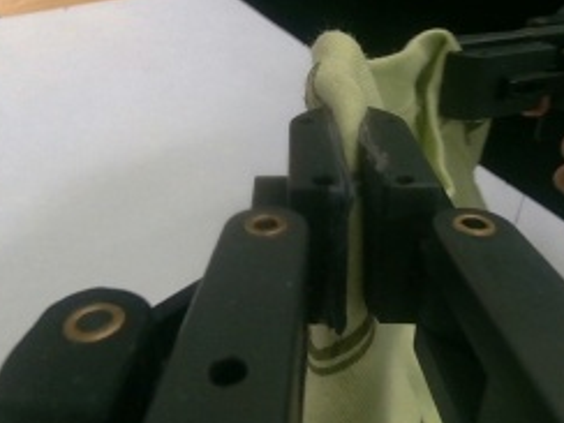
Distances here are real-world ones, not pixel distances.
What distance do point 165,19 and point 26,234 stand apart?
0.891 ft

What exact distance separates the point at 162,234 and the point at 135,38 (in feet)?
0.67

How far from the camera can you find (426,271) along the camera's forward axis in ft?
0.28

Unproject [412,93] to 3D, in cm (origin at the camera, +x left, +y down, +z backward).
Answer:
(-4.4, -3.9, -16.4)

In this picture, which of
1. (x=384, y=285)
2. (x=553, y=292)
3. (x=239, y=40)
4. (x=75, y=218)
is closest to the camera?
(x=553, y=292)

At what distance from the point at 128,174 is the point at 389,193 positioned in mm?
242

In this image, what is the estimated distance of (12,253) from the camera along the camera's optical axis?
0.24 m

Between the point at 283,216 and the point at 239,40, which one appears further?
the point at 239,40

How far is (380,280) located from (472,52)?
0.11m

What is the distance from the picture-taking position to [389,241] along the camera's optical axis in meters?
0.09

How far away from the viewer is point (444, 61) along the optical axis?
0.16 metres

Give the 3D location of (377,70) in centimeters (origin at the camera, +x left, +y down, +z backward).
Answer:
(-3.0, -4.4, -15.5)

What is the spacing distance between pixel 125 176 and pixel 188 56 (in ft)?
0.54

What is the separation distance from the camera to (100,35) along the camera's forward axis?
1.280ft

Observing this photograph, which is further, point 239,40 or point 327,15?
point 327,15

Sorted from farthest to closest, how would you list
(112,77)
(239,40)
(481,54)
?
(239,40) → (112,77) → (481,54)

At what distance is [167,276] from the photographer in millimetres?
262

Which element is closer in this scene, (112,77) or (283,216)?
(283,216)

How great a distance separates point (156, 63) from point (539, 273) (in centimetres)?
37.5

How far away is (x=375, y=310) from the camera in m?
0.09

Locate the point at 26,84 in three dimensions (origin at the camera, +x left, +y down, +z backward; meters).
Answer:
(0.160, -0.080, -0.320)

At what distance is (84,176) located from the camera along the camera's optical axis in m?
0.29

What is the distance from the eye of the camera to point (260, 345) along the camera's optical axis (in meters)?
0.06
